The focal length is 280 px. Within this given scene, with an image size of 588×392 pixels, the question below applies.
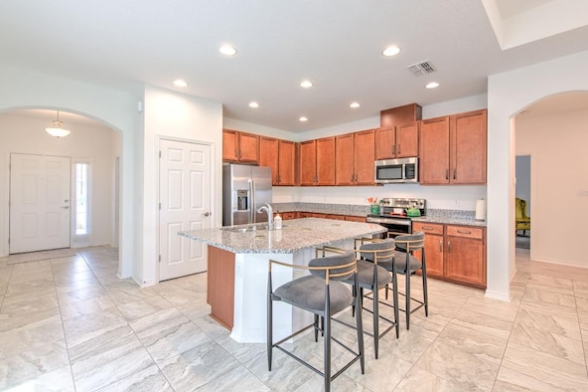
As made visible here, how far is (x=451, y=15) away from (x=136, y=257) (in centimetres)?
474

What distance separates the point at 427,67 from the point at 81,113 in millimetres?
4620

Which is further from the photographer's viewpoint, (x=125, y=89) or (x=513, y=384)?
(x=125, y=89)

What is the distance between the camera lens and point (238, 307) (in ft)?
8.11

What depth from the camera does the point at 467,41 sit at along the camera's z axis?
105 inches

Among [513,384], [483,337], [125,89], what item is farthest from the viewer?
[125,89]

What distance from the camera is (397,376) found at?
2.00 meters

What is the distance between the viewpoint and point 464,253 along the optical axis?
12.4 ft

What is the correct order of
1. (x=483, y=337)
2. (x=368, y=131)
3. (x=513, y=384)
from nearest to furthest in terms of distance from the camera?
(x=513, y=384) → (x=483, y=337) → (x=368, y=131)

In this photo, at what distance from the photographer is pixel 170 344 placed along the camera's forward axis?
242 cm

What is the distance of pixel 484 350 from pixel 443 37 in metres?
2.81

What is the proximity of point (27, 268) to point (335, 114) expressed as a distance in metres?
5.96

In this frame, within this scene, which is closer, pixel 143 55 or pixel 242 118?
pixel 143 55

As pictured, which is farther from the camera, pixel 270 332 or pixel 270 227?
pixel 270 227

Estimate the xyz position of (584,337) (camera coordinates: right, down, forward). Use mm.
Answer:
(2646, 1287, 2521)

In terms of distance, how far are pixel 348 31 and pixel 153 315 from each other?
3.43 m

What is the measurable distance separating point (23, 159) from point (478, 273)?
8387 mm

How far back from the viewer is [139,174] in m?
4.03

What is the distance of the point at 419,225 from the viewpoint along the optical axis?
13.7 ft

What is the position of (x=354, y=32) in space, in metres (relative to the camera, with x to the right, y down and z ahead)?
(0.55, -1.49, 2.50)

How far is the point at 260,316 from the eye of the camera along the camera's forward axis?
2.46m

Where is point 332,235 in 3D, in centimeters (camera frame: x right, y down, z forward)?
(36, 37, 261)

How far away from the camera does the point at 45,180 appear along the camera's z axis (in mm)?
5925
